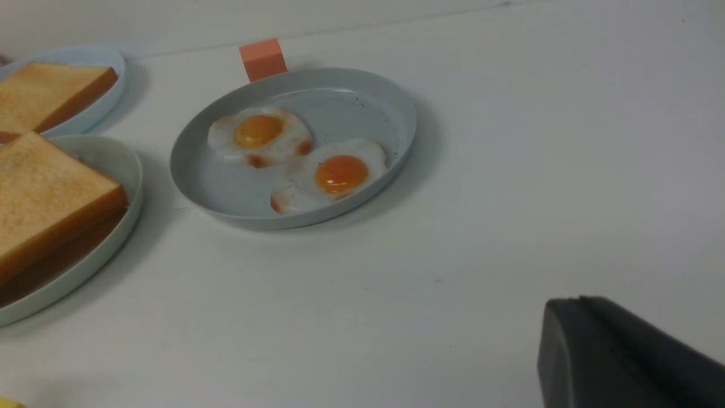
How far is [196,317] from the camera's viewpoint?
295mm

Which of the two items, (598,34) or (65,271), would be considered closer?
(65,271)

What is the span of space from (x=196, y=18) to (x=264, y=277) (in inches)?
14.29

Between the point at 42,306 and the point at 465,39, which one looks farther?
the point at 465,39

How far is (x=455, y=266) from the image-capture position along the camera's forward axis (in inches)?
11.52

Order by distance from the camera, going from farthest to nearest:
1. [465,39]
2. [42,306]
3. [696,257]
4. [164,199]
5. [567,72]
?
1. [465,39]
2. [567,72]
3. [164,199]
4. [42,306]
5. [696,257]

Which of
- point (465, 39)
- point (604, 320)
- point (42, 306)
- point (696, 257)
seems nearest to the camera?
point (604, 320)

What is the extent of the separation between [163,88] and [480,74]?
30.5 centimetres

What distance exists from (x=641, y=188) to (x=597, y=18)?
233mm

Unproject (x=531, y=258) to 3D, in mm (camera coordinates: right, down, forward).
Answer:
(88, 25, 288)

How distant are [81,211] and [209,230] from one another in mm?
77

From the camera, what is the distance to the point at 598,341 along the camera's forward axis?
0.300 feet

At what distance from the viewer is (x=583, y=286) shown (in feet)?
0.887

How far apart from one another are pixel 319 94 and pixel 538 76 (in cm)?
18.3

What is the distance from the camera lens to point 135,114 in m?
0.476

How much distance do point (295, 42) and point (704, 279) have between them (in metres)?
0.428

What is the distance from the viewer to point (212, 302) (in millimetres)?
300

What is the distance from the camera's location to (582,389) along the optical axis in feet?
0.269

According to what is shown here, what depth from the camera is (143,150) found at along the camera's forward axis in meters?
0.432

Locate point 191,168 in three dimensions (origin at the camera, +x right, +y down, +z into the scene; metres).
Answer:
(-0.137, -0.034, 0.386)

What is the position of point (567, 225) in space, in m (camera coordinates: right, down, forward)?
(0.114, 0.007, 0.302)

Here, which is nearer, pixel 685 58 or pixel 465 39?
pixel 685 58

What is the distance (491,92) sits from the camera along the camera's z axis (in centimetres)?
41.6
